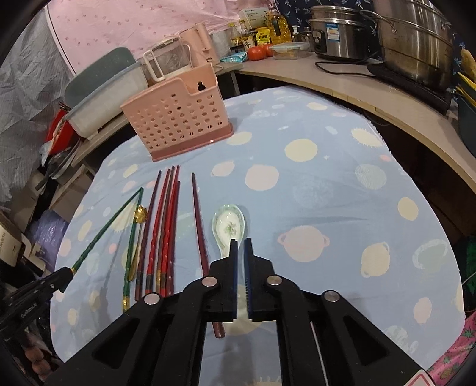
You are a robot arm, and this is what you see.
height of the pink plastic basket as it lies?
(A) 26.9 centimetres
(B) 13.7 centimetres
(B) 13.7 centimetres
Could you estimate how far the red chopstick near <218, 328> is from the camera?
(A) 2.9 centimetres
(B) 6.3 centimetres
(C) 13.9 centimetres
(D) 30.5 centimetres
(C) 13.9 centimetres
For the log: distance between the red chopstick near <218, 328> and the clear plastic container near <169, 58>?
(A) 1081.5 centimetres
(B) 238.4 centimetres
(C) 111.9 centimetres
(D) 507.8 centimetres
(C) 111.9 centimetres
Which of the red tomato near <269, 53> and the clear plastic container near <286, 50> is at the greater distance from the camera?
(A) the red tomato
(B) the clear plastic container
(A) the red tomato
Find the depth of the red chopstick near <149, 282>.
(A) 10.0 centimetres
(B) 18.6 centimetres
(B) 18.6 centimetres
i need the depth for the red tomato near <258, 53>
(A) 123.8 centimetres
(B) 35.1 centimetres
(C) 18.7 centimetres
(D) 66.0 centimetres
(D) 66.0 centimetres
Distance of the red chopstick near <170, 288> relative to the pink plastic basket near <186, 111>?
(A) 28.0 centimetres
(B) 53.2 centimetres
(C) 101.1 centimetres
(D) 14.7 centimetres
(A) 28.0 centimetres
